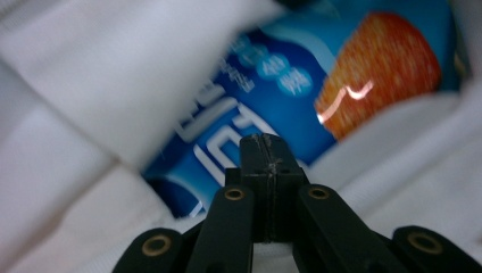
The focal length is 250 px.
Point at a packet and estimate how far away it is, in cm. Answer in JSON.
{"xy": [354, 55], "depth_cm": 12.8}
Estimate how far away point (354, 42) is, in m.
0.129
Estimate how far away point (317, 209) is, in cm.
6.5
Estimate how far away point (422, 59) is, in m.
0.136
